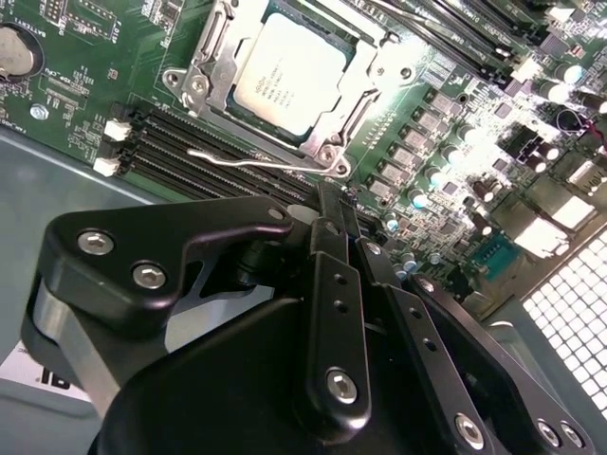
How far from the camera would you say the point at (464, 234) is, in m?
0.224
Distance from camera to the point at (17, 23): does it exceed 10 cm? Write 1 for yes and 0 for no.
1
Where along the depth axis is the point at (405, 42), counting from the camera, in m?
0.168
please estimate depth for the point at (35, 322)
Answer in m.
0.074
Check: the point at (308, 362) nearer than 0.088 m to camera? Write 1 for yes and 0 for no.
1
